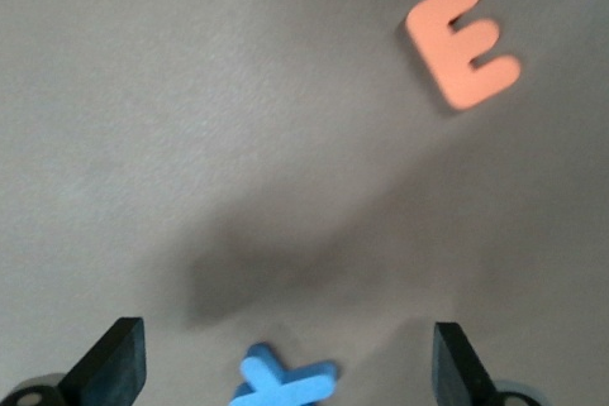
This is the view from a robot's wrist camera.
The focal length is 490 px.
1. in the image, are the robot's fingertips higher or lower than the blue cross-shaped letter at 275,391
higher
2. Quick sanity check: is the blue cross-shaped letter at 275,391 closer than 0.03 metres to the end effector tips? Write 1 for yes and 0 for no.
1
